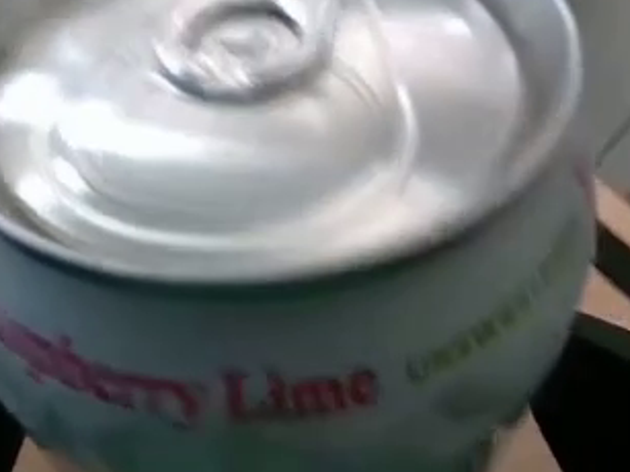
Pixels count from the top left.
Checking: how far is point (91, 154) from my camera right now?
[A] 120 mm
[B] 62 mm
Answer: [B] 62 mm
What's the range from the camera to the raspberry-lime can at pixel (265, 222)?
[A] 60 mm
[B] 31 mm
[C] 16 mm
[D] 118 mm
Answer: [A] 60 mm
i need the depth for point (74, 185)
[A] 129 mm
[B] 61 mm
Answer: [B] 61 mm
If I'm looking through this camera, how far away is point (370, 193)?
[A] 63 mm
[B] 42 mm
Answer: [A] 63 mm
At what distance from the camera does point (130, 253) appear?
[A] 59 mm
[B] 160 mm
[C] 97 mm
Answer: [A] 59 mm
